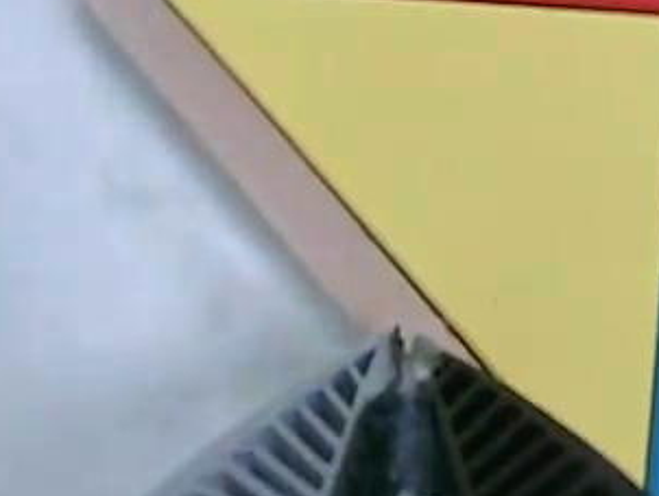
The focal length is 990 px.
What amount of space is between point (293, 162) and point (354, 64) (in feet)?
0.048

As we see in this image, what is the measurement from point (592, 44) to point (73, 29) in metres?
0.068

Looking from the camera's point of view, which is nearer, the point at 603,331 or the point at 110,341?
the point at 603,331

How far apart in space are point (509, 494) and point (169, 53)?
0.067 metres

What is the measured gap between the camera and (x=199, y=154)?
13.3 centimetres

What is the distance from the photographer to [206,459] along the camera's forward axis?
10.5 cm

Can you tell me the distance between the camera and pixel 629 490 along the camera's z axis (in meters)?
0.098

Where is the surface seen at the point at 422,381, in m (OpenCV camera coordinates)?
(0.011, 0.016, 0.120)

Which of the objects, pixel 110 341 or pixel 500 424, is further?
pixel 110 341

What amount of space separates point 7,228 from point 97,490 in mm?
38

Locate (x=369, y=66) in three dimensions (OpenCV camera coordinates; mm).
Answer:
(5, -22, 120)

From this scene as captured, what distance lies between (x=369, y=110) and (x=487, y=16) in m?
0.018

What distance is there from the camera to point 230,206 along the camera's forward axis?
0.440 feet

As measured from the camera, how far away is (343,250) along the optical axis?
125 mm

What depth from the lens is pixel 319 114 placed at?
12.2 centimetres

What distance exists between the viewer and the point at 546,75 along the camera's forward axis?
117mm

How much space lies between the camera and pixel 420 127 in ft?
0.394

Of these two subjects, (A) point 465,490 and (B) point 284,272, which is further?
(B) point 284,272

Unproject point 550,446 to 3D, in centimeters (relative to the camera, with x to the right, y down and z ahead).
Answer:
(2.4, 2.1, 10.5)

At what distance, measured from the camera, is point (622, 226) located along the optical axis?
117mm
